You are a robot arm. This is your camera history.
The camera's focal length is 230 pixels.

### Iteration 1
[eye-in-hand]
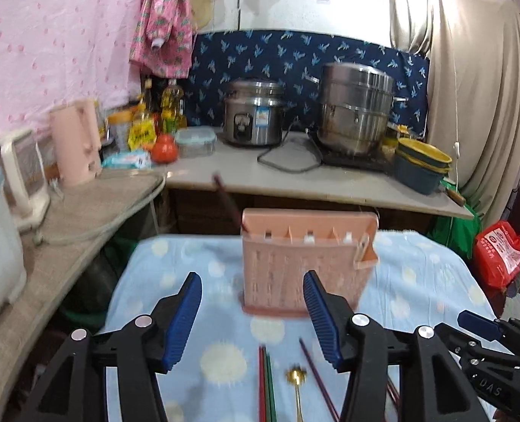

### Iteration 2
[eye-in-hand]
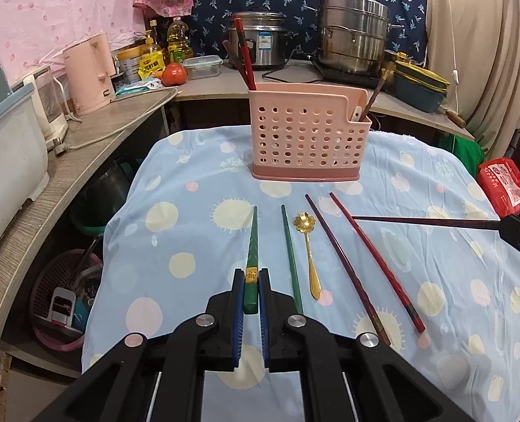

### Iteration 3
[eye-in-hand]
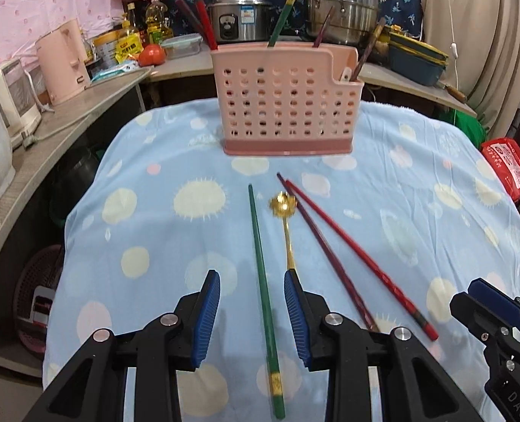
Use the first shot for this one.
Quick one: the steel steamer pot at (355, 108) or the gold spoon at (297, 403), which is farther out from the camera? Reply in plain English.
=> The steel steamer pot is more distant.
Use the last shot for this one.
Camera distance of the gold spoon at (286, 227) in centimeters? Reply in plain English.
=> I'd say 23.3 centimeters.
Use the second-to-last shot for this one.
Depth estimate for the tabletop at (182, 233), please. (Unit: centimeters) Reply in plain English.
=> 29.3 centimeters from the camera.
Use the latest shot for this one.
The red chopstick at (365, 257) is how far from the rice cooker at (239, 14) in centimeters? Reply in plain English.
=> The distance is about 85.1 centimeters.
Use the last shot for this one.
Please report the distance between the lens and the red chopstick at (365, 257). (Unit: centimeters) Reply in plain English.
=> Around 20.4 centimeters.
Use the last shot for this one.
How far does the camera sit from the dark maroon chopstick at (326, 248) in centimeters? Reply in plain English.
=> I'd estimate 21.3 centimeters.
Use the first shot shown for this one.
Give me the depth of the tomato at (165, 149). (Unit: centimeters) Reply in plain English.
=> Roughly 69.9 centimeters.
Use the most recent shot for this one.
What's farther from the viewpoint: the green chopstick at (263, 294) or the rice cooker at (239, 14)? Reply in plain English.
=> the rice cooker
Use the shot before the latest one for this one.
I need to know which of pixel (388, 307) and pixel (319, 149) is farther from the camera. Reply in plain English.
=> Pixel (319, 149), I'd say.
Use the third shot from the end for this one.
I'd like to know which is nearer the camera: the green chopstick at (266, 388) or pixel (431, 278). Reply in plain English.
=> the green chopstick at (266, 388)
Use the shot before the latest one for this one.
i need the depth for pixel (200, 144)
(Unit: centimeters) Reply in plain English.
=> 43.2 centimeters from the camera.
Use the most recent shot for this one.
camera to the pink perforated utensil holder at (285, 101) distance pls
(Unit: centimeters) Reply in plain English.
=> About 25.3 centimeters.
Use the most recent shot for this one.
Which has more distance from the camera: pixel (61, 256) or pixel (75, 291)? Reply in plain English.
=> I'd go with pixel (61, 256).
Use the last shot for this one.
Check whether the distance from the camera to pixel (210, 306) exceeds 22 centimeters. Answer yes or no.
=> No
